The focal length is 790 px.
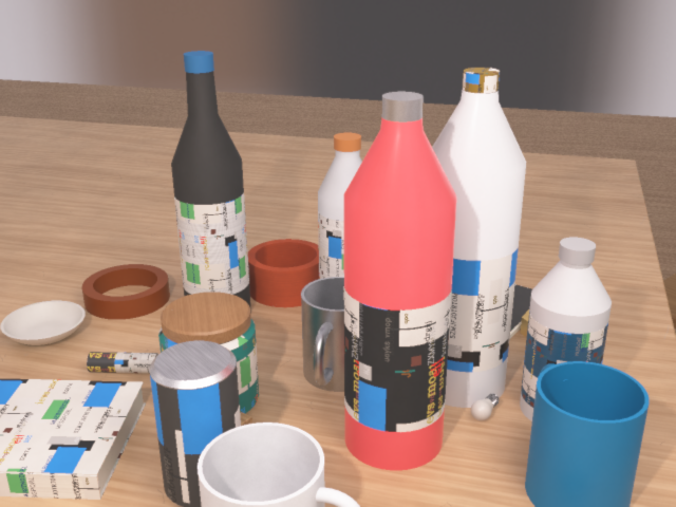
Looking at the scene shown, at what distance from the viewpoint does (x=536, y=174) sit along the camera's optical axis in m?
1.38

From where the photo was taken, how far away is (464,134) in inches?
26.10

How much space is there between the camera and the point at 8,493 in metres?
0.64

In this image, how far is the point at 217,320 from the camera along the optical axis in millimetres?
707

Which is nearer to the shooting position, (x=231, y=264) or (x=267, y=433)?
(x=267, y=433)

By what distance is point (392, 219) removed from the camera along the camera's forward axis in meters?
0.58

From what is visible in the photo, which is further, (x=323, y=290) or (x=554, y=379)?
(x=323, y=290)

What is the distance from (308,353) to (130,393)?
0.569 feet

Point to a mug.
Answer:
[581,445]

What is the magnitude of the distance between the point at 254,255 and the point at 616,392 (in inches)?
18.71

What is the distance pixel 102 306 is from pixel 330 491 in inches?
18.32

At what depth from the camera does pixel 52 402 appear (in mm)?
721

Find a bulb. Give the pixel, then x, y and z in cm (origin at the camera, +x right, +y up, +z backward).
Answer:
[484, 407], at (13.5, -14.1, -72.4)

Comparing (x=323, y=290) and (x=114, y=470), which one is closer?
(x=114, y=470)

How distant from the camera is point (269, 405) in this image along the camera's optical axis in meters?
0.76

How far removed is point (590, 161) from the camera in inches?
57.00

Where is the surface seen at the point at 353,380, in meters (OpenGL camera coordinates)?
(0.013, -0.106, -0.657)

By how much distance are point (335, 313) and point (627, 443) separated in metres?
0.28

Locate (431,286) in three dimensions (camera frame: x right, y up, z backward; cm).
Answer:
(7.2, -2.6, -60.6)
